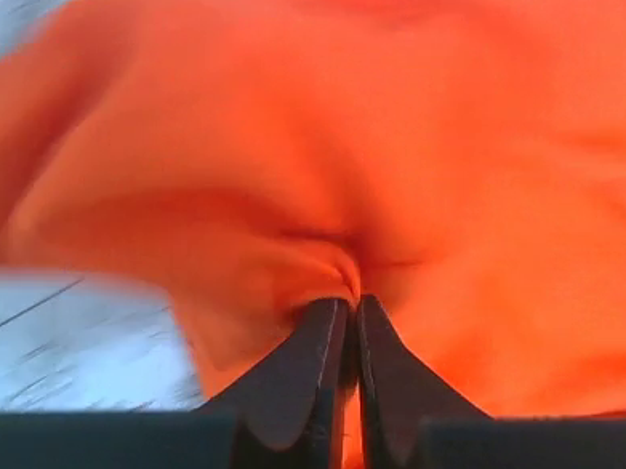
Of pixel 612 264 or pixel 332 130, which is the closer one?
pixel 332 130

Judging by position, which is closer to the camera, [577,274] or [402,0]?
[402,0]

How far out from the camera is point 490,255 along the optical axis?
17.2 centimetres

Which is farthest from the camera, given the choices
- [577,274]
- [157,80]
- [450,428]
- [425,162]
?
[577,274]

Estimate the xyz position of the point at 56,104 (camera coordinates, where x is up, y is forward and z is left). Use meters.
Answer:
(0.027, 0.133, 0.053)

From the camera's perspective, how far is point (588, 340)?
0.632 ft

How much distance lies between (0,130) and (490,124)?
0.113 m

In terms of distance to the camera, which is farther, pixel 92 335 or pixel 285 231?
pixel 92 335

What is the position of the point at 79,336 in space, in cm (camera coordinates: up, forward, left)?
(-2.7, 16.8, 6.1)

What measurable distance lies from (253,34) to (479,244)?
0.081 meters

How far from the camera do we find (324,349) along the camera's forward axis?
10.4 centimetres

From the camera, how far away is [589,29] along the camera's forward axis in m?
0.155

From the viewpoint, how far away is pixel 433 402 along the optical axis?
8.2 centimetres

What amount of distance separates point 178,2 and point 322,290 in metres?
0.070

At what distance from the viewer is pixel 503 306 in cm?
18.0

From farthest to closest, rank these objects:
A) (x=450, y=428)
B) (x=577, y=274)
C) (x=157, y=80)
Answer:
1. (x=577, y=274)
2. (x=157, y=80)
3. (x=450, y=428)

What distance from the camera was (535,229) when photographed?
17.5 cm

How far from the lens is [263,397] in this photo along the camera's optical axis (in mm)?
84

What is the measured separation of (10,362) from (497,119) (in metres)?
0.141

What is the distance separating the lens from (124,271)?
15.0cm

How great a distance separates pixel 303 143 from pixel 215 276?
0.120ft

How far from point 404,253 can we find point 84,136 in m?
0.079

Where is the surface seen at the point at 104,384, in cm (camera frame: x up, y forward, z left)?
(-4.1, 17.6, 5.7)
